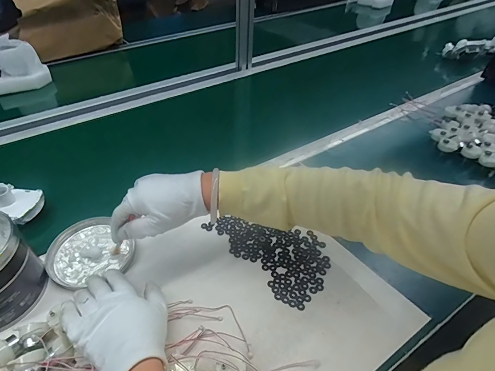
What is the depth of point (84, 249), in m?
0.45
